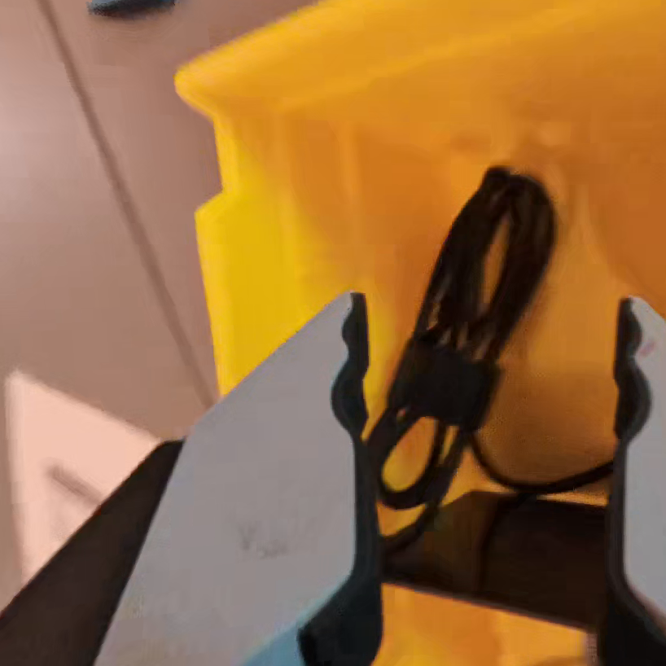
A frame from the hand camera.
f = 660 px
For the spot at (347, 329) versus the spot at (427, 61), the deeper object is the spot at (427, 61).
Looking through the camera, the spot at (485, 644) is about twenty-five centimetres away.
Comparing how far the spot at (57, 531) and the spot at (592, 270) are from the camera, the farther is the spot at (57, 531).
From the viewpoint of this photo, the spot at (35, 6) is forty-four centimetres away.
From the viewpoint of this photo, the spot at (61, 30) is forty-three centimetres away.
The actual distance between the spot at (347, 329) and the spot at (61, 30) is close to thirty-eight centimetres.
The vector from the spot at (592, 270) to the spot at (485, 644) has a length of fifteen centimetres.
